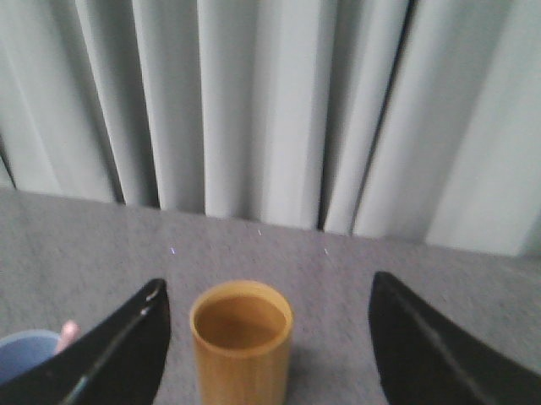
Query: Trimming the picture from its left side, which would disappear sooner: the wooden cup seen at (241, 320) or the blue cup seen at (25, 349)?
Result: the blue cup
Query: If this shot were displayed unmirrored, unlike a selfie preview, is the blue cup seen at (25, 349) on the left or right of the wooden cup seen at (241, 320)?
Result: left
